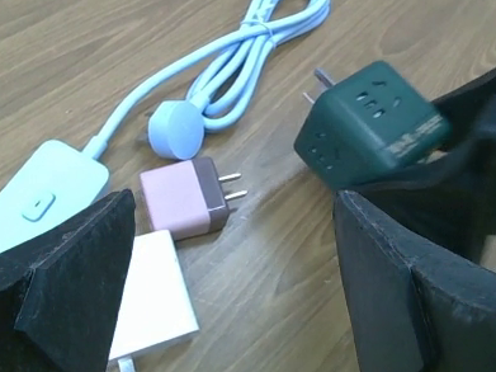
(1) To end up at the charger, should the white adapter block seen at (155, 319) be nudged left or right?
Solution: Right.
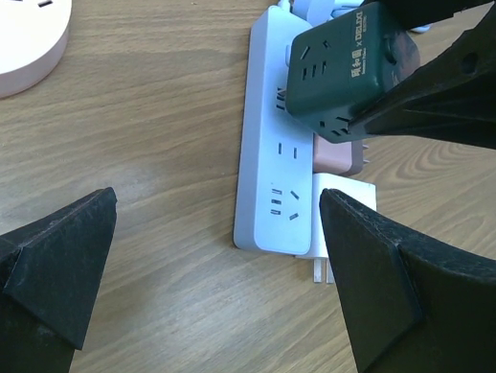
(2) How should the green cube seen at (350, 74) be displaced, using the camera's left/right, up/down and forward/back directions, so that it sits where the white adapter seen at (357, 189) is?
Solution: 1.1 inches to the right, 2.5 inches down, 3.0 inches forward.
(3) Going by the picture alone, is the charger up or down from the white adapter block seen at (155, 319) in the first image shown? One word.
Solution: Up.
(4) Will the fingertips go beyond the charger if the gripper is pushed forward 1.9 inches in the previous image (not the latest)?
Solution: No.
